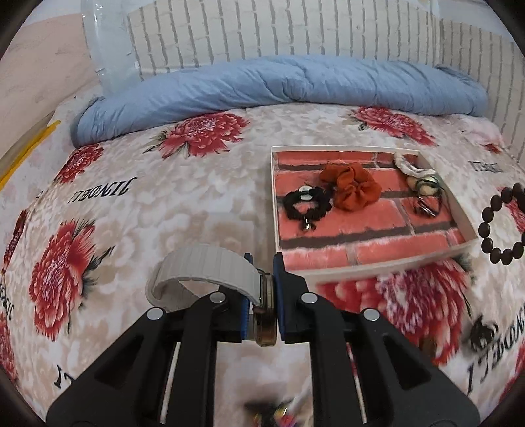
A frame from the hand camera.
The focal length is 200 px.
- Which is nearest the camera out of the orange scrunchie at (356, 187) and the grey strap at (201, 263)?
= grey strap
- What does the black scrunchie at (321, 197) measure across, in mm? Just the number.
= 66
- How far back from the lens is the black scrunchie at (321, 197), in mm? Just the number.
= 281
